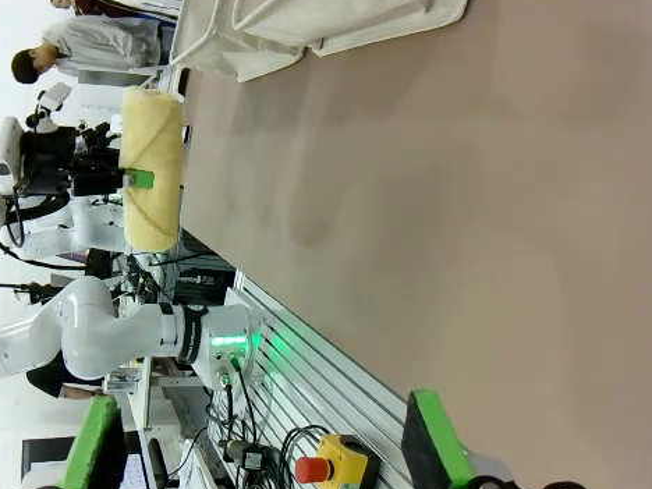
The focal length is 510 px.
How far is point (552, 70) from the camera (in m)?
0.28
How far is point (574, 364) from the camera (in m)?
0.27
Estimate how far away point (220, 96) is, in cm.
98.5
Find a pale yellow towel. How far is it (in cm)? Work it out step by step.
Location: (153, 169)
Edge pixels: (121, 168), (182, 172)
Size in pixels = √((182 - 121)² + (172 - 168)²) = 61 px
Actual size ≈ 8.0 cm
Depth = focal length × actual size / size in pixels = 510 × 8.0 / 61 = 66.9 cm
